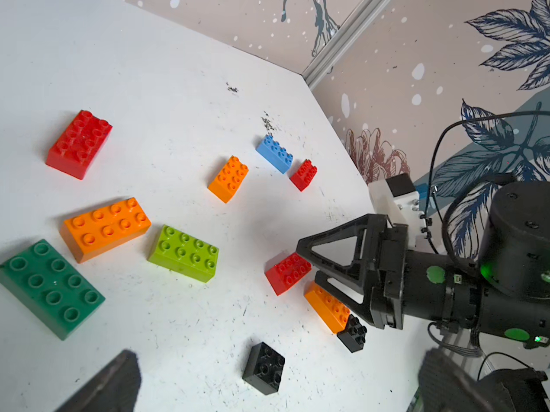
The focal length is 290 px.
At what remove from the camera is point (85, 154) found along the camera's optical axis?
274 mm

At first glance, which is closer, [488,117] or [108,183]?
[108,183]

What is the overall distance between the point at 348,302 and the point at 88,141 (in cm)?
31.0

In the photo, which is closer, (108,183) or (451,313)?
(451,313)

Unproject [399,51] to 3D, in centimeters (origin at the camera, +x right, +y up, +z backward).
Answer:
(31.2, 36.3, -71.7)

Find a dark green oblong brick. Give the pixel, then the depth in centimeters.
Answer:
[49,287], 21.1 centimeters

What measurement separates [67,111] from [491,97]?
28.97 inches

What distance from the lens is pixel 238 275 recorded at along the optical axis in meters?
0.34

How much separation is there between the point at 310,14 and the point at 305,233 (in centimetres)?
55.0

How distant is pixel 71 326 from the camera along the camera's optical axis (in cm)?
20.8

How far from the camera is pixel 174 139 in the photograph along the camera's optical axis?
38.9 cm

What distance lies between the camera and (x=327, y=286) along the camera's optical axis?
345 mm

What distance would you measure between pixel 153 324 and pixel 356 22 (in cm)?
83.4

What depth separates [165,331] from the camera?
26.4cm

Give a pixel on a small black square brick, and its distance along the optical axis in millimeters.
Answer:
[352, 333], 388 millimeters

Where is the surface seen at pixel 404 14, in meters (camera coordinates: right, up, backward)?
(0.321, 0.446, -0.704)

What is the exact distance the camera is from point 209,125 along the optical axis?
45.3 cm

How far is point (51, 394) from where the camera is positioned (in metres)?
0.20

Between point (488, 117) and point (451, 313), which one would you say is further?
point (488, 117)
